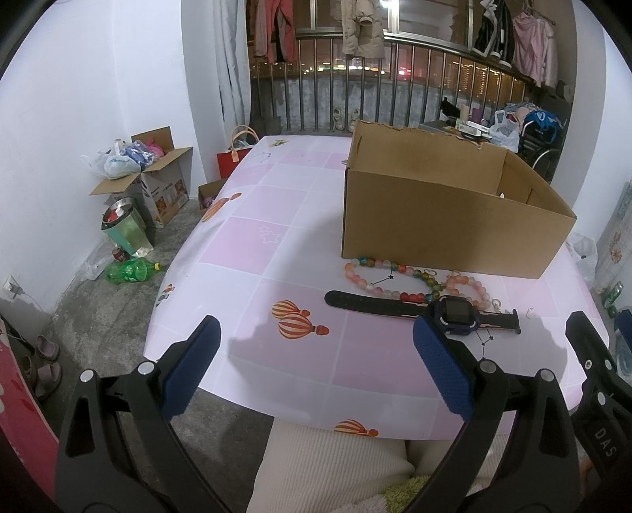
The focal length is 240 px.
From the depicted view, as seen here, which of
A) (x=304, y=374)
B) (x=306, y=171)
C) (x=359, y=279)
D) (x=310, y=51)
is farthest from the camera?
(x=310, y=51)

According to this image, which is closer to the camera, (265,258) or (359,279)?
(359,279)

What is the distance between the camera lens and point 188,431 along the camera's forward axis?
46.6 cm

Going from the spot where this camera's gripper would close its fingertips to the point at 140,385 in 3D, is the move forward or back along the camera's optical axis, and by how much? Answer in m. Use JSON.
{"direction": "back", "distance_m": 0.079}

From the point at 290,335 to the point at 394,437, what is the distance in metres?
0.138

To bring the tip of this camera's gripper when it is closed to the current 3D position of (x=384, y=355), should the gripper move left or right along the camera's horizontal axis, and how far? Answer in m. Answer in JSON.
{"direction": "right", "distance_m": 0.061}

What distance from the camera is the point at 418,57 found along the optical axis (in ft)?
4.980

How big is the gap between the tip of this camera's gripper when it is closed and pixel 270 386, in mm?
109

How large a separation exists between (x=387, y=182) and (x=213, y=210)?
317mm

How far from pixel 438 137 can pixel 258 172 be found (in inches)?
13.98

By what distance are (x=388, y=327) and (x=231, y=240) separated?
0.751ft

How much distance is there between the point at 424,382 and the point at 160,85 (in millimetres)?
1488

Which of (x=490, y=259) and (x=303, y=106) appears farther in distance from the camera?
(x=303, y=106)

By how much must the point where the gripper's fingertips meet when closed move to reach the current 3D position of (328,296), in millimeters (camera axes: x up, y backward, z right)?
(-11, -118, 11)

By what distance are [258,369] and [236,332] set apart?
0.148 ft

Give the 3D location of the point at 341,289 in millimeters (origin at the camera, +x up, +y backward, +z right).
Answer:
(-40, -256, 25)

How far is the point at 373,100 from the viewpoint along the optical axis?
196.0 centimetres

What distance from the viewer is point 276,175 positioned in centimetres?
45.7

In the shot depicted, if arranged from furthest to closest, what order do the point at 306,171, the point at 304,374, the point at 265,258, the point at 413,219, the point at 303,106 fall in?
the point at 303,106 → the point at 306,171 → the point at 265,258 → the point at 413,219 → the point at 304,374

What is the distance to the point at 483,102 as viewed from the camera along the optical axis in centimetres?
159.5

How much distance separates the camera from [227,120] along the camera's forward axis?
1220 mm

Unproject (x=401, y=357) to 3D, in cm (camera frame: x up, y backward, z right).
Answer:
(-9.6, -19.7, 7.7)

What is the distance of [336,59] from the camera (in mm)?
1727

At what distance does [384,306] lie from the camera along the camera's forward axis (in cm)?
23.3

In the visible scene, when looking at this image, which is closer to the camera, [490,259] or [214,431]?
[490,259]

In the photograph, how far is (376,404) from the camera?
0.563ft

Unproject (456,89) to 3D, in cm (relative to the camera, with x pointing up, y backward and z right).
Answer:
(152.4, -161.2, 129.8)
